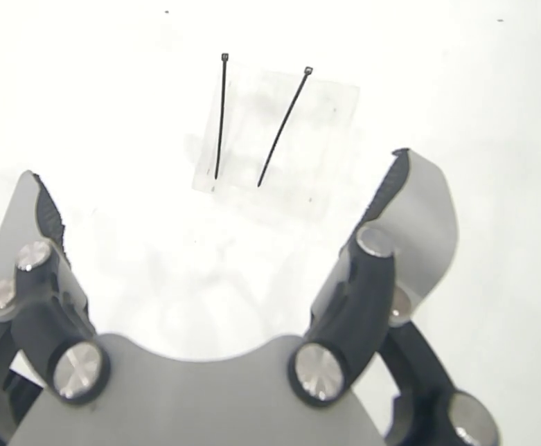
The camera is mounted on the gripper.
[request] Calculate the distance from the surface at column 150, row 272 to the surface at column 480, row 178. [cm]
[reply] ~25.5 cm
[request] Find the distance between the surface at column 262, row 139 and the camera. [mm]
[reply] Looks like 238 mm.
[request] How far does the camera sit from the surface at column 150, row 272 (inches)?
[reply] Roughly 10.4 in.
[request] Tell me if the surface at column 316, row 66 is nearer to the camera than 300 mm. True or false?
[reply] true
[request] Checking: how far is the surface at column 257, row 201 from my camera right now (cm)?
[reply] Approximately 25.0 cm.
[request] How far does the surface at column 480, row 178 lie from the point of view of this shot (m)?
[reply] The camera is 0.245 m from the surface at column 480, row 178.
